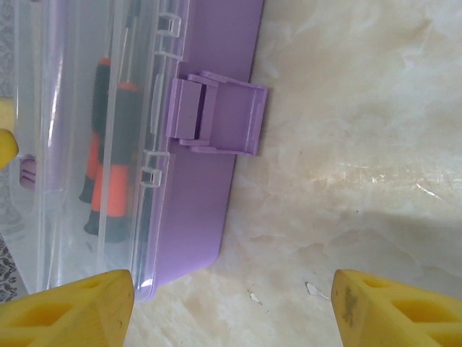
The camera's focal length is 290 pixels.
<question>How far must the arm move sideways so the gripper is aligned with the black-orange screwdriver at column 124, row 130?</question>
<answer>Around 5.9 centimeters to the left.</answer>
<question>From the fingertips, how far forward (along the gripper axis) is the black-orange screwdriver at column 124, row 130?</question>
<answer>Still 8.3 centimeters.</answer>
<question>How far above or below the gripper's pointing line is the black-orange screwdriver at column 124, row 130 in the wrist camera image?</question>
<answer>About 2.7 centimeters up.</answer>
